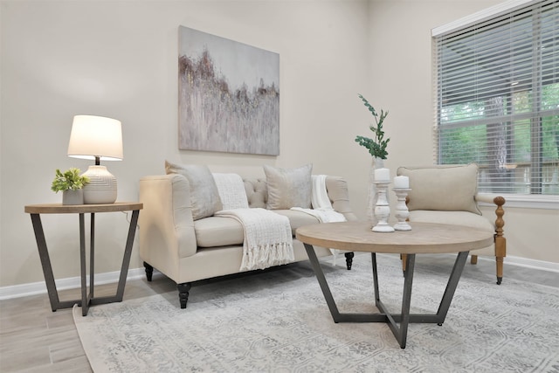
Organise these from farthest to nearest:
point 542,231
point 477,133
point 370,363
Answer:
point 477,133 > point 542,231 > point 370,363

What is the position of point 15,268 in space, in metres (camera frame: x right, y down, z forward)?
(-1.75, 0.54, 2.19)

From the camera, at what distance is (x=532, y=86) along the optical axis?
9.80ft

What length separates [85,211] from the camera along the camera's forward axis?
1783 millimetres

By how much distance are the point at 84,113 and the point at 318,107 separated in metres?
2.34

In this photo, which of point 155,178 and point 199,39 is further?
point 199,39

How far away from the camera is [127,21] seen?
2592 millimetres

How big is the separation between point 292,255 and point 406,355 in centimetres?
112

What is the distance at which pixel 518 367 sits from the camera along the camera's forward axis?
4.05 feet

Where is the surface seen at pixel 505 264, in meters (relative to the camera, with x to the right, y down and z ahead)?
(2.05, 0.70, 2.99)

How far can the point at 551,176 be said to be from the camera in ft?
9.33

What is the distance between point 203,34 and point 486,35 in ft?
9.05

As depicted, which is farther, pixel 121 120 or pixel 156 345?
pixel 121 120

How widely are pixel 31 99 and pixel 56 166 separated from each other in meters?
0.47

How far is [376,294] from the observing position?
1864 mm

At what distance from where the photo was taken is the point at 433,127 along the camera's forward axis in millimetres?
3658

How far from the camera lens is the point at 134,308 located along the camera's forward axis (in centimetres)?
190

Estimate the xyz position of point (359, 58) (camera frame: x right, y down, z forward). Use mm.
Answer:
(1013, -1627, 4188)

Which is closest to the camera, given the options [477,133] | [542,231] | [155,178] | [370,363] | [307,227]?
[370,363]

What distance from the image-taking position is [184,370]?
1239 millimetres

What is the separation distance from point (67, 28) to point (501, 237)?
11.4 feet

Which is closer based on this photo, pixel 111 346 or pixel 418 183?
pixel 111 346

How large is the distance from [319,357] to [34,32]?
106 inches
